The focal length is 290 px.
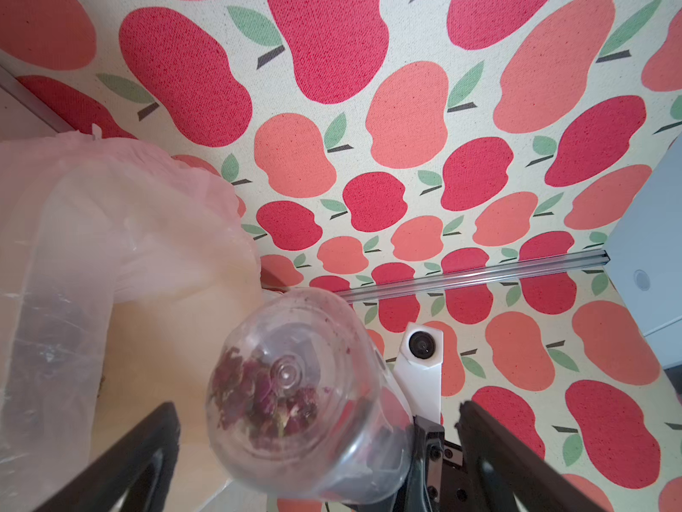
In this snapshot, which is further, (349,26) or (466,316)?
(466,316)

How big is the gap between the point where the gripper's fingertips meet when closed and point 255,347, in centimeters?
3.0

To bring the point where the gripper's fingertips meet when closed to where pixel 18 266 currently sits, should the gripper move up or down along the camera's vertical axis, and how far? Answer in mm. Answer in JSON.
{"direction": "up", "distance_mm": 45}

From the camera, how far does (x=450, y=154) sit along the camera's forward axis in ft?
1.795

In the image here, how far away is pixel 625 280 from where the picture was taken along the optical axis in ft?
2.530

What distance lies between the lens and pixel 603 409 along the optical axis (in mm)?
691

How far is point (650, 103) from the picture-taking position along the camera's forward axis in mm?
503

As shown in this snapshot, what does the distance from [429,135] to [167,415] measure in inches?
20.83

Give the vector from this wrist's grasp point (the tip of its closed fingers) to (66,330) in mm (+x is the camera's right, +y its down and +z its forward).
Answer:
(-121, -16, 28)

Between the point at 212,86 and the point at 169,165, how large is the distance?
0.822 ft

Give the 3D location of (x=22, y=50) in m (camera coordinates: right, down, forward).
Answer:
(-0.392, -0.236, 0.317)

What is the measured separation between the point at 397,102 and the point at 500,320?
0.648 meters

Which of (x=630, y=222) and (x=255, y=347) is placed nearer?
(x=255, y=347)

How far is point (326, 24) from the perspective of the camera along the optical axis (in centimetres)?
34.8

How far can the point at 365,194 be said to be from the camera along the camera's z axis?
2.001 ft

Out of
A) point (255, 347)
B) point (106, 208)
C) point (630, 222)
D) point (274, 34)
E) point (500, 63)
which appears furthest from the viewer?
point (630, 222)

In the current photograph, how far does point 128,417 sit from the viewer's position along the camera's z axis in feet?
0.961

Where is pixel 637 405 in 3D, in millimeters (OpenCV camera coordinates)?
(641, 303, 681)

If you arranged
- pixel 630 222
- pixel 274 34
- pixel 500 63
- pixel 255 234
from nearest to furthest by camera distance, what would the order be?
pixel 274 34 → pixel 500 63 → pixel 255 234 → pixel 630 222

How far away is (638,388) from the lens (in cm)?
69.3

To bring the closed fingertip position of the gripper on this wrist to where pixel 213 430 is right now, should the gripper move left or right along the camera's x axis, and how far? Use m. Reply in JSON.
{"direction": "left", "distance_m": 0.035}

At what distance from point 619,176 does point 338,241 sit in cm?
60.3

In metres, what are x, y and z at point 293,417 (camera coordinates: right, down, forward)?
(-0.015, 0.046, 0.087)

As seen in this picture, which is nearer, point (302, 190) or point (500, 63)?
point (500, 63)

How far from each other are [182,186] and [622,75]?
24.78 inches

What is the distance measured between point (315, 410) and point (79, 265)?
0.140 meters

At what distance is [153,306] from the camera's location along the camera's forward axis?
318 mm
